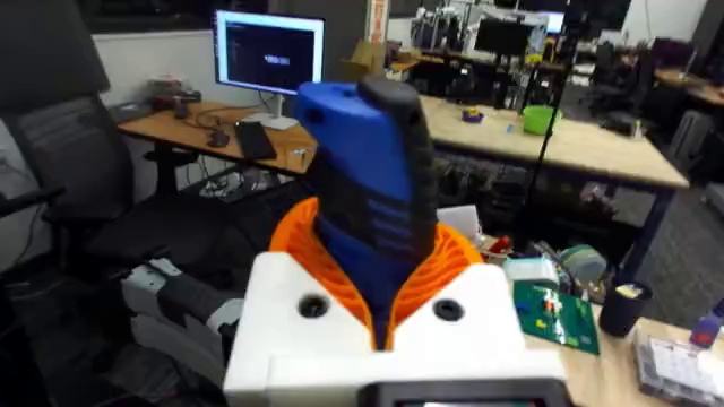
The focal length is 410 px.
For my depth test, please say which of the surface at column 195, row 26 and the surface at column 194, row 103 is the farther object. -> The surface at column 195, row 26
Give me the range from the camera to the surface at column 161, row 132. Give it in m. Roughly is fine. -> 1.9 m
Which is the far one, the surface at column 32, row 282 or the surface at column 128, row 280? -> The surface at column 32, row 282
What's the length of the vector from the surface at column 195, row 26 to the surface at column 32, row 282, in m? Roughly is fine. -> 1.8 m
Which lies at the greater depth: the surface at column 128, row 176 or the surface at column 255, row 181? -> The surface at column 255, row 181
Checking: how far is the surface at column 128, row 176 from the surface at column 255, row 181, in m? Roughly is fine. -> 1.3 m
